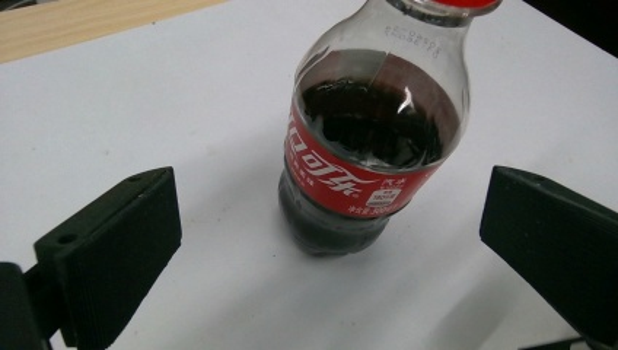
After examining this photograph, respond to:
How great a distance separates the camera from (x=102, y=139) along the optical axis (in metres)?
0.19

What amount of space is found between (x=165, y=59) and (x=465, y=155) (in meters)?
0.24

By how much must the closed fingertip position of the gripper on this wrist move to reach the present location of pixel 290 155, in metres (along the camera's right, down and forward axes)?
(-0.018, -0.015, 0.022)

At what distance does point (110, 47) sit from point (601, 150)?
1.318 feet

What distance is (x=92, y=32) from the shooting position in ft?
0.88

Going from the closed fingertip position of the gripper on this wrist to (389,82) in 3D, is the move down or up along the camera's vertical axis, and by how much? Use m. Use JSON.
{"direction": "up", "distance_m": 0.038}

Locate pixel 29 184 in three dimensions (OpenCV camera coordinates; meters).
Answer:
(-0.154, 0.006, 0.173)

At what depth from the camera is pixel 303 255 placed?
177 millimetres

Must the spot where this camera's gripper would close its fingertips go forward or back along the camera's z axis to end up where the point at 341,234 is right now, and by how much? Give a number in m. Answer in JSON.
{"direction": "forward", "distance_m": 0.039}

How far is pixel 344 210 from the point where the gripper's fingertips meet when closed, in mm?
22

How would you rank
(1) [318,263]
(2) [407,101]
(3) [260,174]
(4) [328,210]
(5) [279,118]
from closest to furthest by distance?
(2) [407,101] → (4) [328,210] → (1) [318,263] → (3) [260,174] → (5) [279,118]

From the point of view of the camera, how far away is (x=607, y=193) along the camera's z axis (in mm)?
236

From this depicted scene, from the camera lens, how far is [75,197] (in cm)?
17.3

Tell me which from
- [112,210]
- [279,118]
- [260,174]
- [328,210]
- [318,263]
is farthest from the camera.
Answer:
[279,118]

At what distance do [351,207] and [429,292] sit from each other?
0.288 feet

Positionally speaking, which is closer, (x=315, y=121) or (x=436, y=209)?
(x=315, y=121)

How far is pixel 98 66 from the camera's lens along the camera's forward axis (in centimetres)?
22.5

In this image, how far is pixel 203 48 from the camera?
0.25 metres

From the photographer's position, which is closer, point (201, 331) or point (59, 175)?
point (201, 331)

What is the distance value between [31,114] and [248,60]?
147 millimetres

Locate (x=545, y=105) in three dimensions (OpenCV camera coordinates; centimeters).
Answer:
(21.5, -6.2, 28.2)

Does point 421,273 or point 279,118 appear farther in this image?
point 279,118

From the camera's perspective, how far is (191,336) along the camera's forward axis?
0.488 feet

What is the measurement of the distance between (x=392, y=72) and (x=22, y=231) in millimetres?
194

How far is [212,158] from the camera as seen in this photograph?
0.654ft

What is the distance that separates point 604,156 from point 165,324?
0.34 meters

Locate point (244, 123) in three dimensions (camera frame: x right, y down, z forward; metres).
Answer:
(-0.044, -0.035, 0.217)
